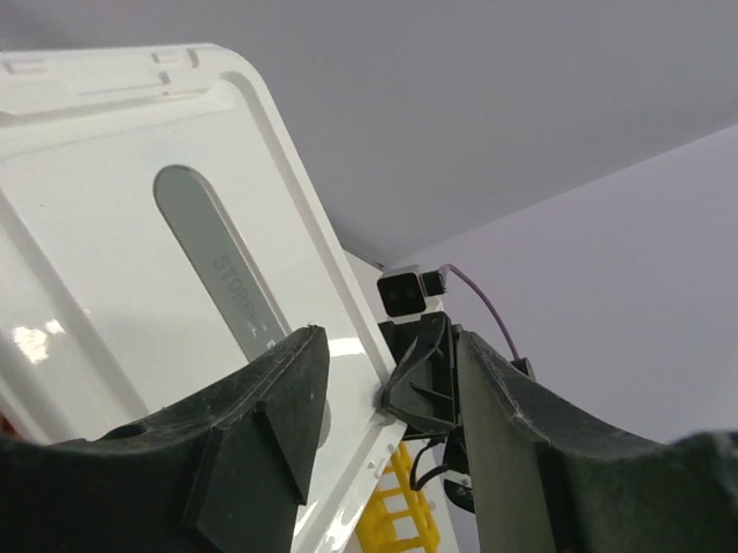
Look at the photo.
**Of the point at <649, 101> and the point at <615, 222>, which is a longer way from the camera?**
The point at <615, 222>.

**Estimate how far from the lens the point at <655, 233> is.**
93.8 cm.

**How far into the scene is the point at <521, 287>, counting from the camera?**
102.0 cm.

